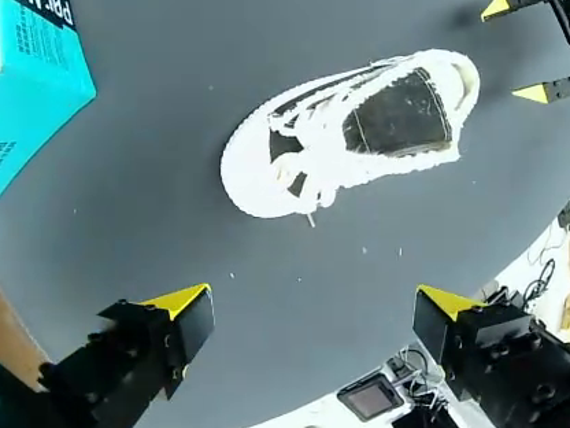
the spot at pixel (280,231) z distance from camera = 29 cm
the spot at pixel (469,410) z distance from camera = 69 cm
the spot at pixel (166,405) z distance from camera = 34 cm
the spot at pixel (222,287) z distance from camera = 30 cm
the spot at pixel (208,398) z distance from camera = 34 cm
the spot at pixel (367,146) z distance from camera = 19 cm
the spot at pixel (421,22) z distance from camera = 24 cm
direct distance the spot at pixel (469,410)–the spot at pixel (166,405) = 97 cm
